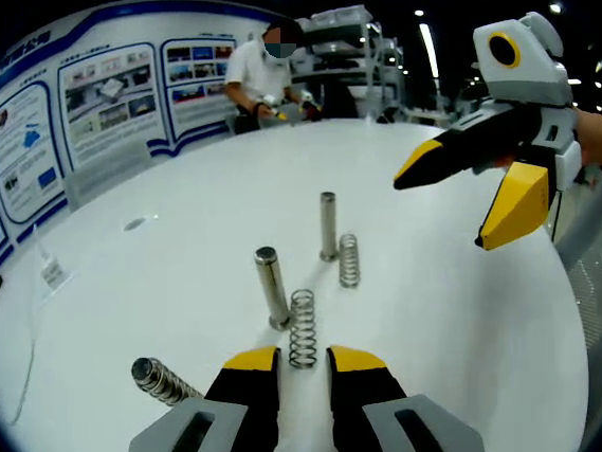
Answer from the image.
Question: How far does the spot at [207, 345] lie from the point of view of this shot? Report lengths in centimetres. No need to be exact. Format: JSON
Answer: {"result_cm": 12}

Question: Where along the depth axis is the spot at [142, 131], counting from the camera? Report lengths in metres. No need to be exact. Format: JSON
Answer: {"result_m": 1.52}

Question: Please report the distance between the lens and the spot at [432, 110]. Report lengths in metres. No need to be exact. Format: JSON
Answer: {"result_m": 3.63}

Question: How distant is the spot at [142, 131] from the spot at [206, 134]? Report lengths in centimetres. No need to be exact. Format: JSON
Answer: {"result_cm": 74}

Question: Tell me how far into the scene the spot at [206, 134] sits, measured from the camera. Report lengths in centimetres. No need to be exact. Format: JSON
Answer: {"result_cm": 211}

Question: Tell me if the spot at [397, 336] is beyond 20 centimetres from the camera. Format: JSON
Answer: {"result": false}

